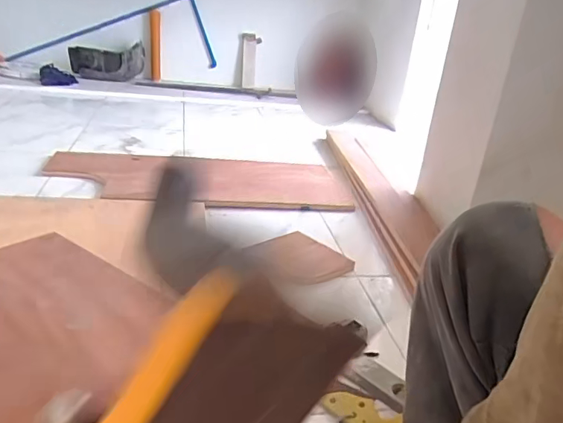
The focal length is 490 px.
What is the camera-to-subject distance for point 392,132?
2.333 metres

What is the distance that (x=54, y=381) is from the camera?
72.4cm

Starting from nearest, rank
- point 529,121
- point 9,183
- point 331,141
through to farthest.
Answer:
1. point 529,121
2. point 9,183
3. point 331,141

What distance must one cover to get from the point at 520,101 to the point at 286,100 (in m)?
1.414

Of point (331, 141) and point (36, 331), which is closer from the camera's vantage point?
point (36, 331)

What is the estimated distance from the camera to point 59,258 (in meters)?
1.009

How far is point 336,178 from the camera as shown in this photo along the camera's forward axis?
1566 millimetres

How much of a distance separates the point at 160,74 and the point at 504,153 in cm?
189.2

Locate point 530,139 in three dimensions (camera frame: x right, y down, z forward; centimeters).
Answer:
(63.9, -18.4, 126.2)

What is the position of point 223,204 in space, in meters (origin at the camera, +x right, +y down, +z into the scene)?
(-0.165, -0.020, 1.390)

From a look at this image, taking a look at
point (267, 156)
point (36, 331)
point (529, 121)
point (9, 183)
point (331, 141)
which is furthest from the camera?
point (267, 156)

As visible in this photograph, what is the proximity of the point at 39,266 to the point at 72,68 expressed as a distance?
167.7cm

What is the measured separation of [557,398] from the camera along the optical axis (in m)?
0.252

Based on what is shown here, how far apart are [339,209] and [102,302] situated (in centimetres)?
76.1

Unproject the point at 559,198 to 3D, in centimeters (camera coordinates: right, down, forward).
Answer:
(75.0, -3.5, 132.8)

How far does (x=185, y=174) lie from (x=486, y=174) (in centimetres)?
82.3

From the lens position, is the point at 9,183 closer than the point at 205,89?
Yes

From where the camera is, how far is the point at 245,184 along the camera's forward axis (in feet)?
4.883

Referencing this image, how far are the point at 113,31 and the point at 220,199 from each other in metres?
1.288

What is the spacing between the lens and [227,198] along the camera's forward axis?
1.462 m

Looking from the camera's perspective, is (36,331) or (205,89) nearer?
(36,331)

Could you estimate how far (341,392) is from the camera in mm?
783

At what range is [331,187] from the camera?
4.954ft
